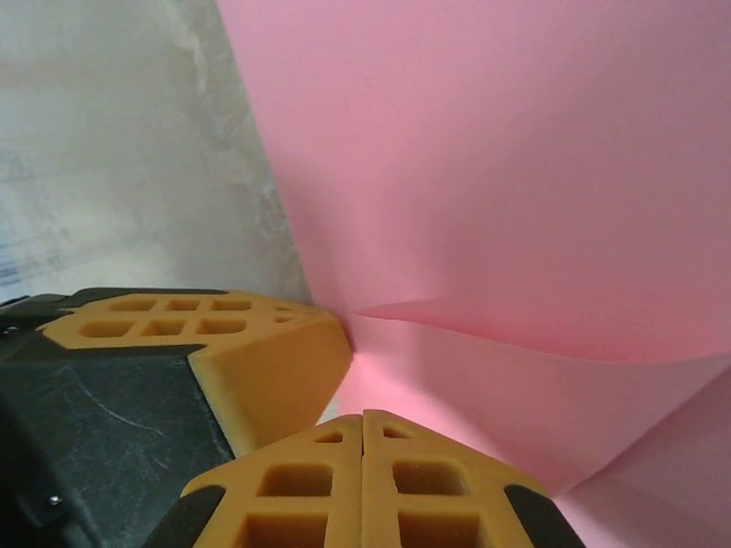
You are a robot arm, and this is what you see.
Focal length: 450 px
closest to lens, the spot at column 131, row 277 or the spot at column 400, row 419: the spot at column 400, row 419
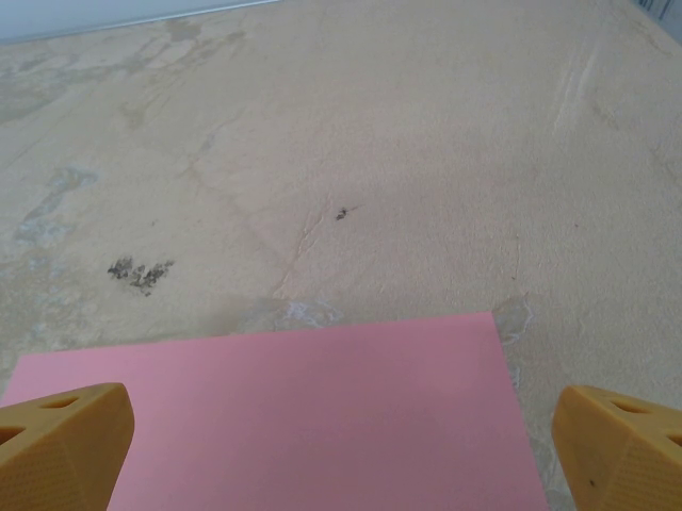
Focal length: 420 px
closest to lens, the spot at column 116, row 58 or the spot at column 39, row 313: the spot at column 39, row 313
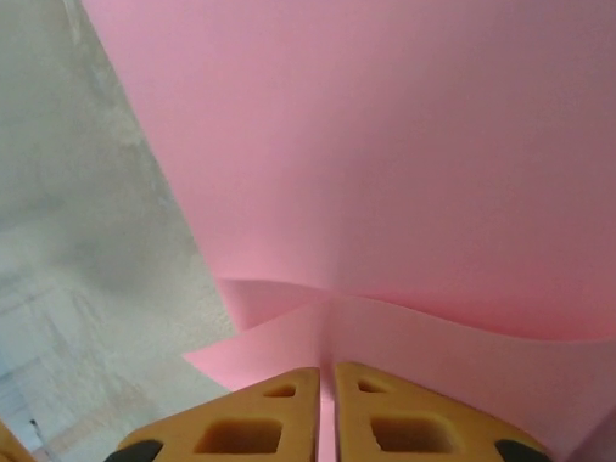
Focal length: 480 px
closest to lens, the spot at column 136, row 354 or the spot at column 363, row 176: the spot at column 363, row 176
